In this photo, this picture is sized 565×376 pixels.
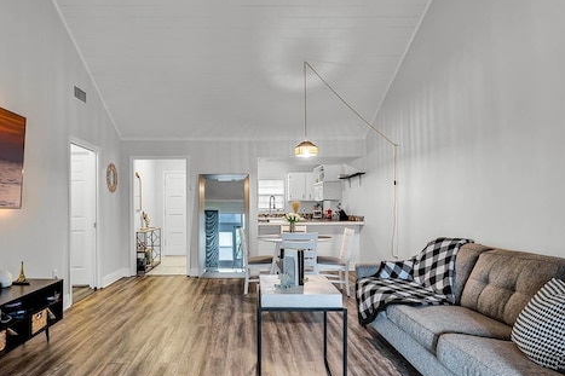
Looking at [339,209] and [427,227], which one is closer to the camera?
[427,227]

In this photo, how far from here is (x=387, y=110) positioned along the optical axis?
563 cm

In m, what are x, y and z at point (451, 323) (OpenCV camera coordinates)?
(1.13, 0.92, 2.52)

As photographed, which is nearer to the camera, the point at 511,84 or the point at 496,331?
the point at 496,331

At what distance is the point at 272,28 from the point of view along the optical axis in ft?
14.8

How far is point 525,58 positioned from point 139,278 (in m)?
5.76

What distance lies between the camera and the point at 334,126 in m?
6.38

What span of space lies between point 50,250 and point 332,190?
5.70 metres

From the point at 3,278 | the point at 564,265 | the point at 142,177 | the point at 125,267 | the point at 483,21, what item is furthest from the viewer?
the point at 142,177

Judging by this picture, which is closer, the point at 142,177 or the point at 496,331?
the point at 496,331

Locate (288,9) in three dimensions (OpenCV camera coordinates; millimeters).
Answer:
(48, -2095, 4345)

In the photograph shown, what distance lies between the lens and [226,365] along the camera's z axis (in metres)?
2.70

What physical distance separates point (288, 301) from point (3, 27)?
3.47 metres

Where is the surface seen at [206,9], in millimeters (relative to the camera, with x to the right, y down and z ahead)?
(-913, -2095, 4251)

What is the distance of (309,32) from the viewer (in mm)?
4613

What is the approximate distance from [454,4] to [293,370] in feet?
12.7

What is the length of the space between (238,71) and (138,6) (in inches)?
58.8

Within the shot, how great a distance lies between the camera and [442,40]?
164 inches

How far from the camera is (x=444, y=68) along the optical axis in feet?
13.5

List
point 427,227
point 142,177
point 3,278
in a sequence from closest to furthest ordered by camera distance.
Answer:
1. point 3,278
2. point 427,227
3. point 142,177

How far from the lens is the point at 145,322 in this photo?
3.67m

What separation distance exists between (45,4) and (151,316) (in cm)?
366

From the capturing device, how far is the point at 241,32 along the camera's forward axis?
453cm
